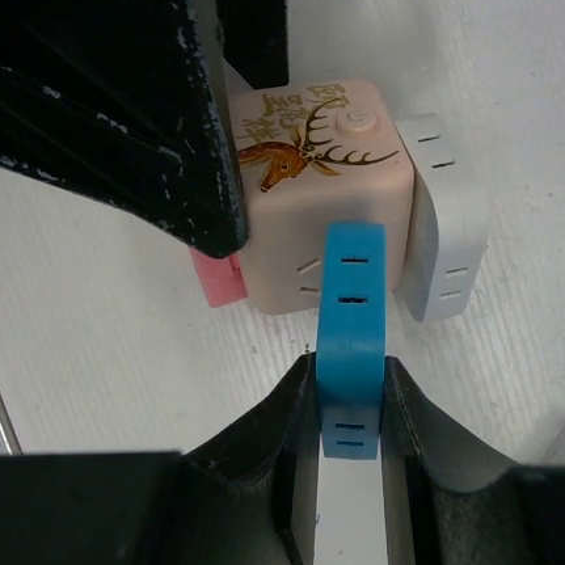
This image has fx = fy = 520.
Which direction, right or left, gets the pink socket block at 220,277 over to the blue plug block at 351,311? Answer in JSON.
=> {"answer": "right"}
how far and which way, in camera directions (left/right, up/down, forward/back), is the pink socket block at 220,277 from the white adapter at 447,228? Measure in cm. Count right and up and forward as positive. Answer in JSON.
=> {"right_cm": -7.5, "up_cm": -1.2, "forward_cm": 3.5}
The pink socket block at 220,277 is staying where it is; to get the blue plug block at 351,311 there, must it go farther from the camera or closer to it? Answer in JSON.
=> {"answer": "farther"}
